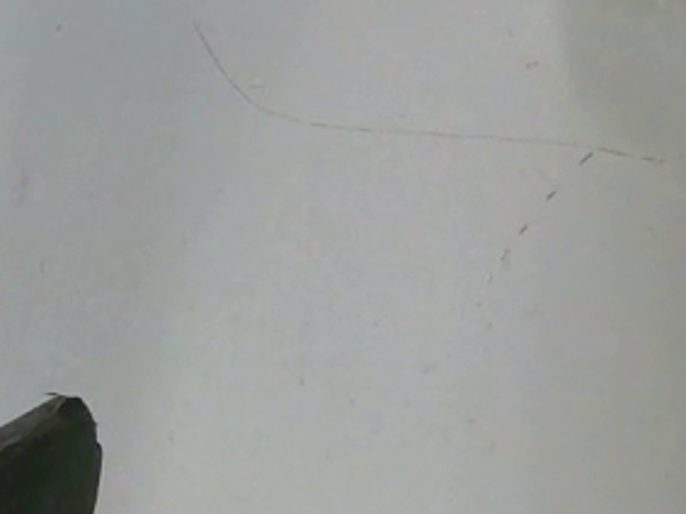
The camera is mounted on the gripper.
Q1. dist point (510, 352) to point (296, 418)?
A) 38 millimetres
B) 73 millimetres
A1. B) 73 millimetres

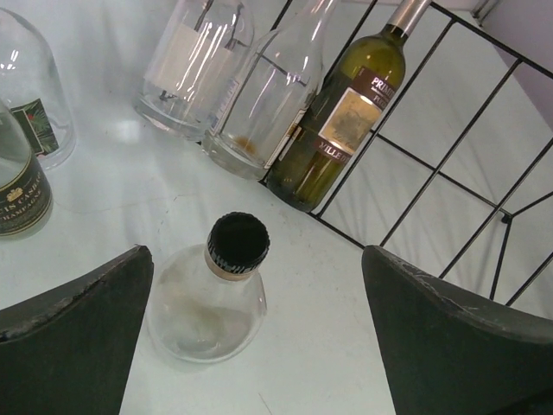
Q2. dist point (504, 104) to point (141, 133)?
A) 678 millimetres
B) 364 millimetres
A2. A) 678 millimetres

